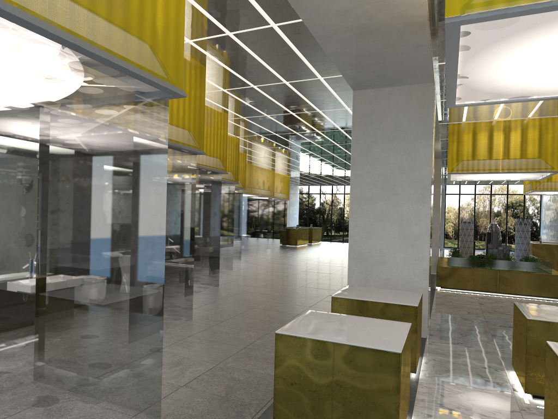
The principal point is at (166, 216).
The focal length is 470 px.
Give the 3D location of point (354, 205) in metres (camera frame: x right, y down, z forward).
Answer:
(4.27, -0.24, 10.54)

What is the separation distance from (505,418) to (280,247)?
1231 inches

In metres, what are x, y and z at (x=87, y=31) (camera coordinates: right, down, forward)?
(-0.69, -1.63, 4.10)

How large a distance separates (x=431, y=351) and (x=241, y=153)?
57.2ft

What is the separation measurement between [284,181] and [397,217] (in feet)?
93.7

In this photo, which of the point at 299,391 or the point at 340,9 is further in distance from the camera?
the point at 340,9

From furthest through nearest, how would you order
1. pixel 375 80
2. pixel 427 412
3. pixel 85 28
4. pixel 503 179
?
pixel 503 179
pixel 375 80
pixel 427 412
pixel 85 28

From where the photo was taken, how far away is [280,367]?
17.2 ft

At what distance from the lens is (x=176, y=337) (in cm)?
920

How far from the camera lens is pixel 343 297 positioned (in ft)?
25.4

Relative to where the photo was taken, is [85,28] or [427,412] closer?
[85,28]

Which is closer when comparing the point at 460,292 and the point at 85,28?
the point at 85,28

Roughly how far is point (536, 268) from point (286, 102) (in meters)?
10.3

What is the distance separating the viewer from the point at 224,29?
876cm

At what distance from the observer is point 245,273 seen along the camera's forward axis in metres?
19.8

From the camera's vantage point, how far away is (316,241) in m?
45.4

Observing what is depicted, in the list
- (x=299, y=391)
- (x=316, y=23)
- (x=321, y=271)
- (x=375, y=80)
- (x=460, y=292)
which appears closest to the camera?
(x=299, y=391)

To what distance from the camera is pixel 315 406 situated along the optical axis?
16.5 ft

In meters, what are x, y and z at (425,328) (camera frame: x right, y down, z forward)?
(5.46, 2.35, 9.79)

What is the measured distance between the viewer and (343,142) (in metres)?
21.1

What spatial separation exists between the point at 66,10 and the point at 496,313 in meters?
13.9

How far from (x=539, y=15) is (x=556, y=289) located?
15353 mm

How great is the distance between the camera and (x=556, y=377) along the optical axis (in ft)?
15.4
